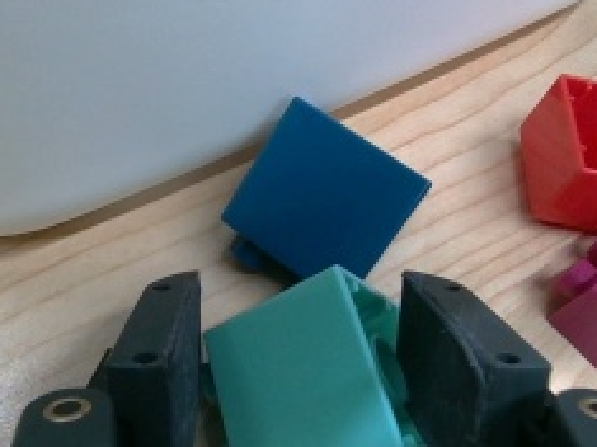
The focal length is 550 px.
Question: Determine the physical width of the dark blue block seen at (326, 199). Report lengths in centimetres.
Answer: 3.0 centimetres.

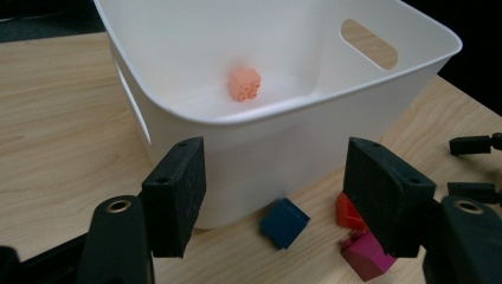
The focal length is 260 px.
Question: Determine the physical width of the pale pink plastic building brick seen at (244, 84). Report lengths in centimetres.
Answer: 3.8 centimetres.

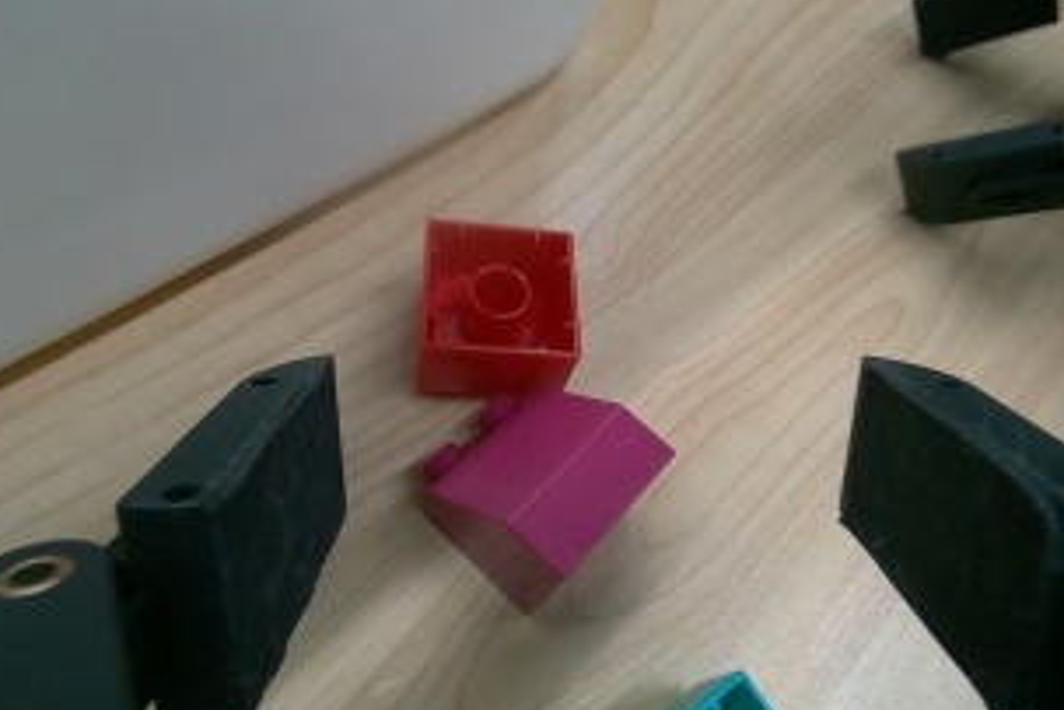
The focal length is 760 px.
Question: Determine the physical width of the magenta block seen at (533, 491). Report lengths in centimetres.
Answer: 4.0 centimetres.

